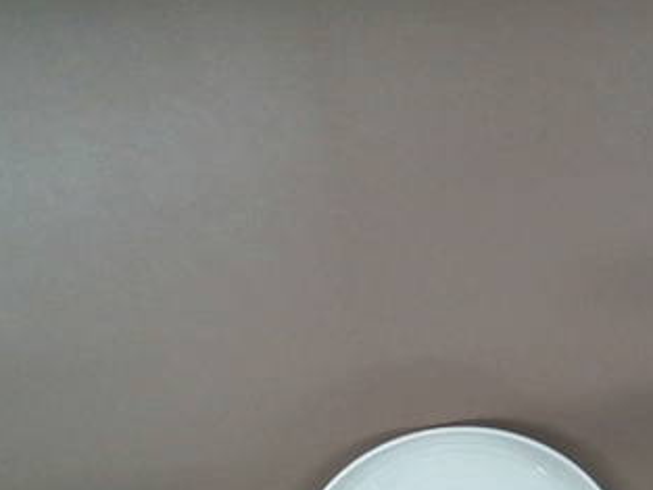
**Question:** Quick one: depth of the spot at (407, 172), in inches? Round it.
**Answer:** 18

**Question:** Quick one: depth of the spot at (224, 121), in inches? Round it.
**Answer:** 18

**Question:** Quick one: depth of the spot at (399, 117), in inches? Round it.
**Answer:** 18

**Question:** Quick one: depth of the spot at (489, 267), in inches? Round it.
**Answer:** 17

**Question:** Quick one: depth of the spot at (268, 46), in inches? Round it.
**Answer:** 18

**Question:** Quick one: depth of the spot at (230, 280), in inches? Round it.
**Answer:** 18

